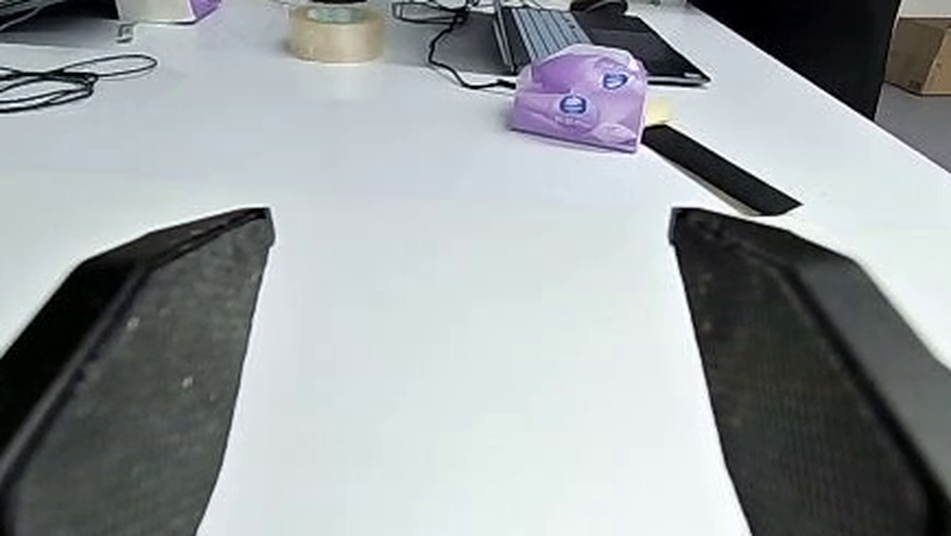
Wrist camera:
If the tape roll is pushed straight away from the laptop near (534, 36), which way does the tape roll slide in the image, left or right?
Left
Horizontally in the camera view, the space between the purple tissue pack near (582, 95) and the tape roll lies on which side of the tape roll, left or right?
Right
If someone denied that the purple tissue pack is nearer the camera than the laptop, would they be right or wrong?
Wrong
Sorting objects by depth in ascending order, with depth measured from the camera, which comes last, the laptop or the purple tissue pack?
The laptop
